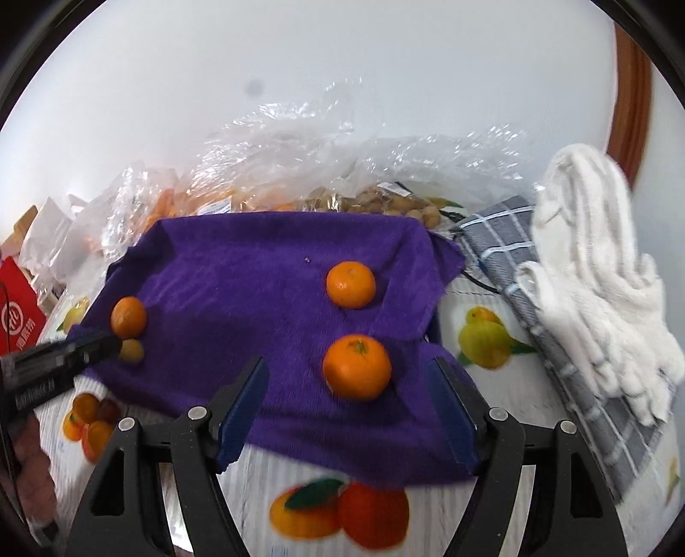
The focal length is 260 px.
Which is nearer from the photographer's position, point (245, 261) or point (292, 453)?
point (292, 453)

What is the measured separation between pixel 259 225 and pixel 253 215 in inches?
0.51

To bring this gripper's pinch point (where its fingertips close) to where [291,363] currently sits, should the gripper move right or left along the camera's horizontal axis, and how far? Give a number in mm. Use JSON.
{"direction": "left", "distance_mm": 41}

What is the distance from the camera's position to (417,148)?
22.1 centimetres

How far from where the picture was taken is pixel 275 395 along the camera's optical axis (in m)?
0.163

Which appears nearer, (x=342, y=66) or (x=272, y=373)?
(x=272, y=373)

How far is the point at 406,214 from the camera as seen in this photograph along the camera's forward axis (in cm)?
28.5

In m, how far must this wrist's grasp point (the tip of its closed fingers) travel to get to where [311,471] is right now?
0.077

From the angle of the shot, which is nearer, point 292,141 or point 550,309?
point 550,309

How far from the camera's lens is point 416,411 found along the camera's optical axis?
0.139 meters

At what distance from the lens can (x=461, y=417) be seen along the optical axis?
7.3 cm

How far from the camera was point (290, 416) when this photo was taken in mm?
153

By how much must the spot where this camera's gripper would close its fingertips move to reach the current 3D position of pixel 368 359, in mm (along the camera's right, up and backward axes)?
(11, -2, -19)

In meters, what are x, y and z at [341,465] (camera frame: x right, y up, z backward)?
(-0.004, -0.098, -0.125)

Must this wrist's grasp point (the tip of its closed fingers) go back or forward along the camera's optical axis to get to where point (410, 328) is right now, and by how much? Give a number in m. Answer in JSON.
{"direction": "forward", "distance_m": 0.052}

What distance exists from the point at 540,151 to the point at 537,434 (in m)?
0.407

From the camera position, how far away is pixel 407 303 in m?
0.200

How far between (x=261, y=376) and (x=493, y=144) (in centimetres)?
29.8

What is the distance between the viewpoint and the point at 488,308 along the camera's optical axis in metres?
0.219

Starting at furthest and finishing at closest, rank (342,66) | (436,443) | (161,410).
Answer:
(342,66) → (161,410) → (436,443)

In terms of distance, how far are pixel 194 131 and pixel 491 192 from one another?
42.2 cm

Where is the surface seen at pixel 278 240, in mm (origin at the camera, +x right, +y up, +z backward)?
(-73, 55, -269)

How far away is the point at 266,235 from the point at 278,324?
0.370 ft

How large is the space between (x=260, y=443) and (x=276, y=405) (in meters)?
0.030

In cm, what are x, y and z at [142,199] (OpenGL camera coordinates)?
(-29.1, 13.0, -27.1)

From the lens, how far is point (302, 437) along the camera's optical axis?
119 mm

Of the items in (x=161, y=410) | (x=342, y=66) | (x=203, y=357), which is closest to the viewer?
(x=161, y=410)
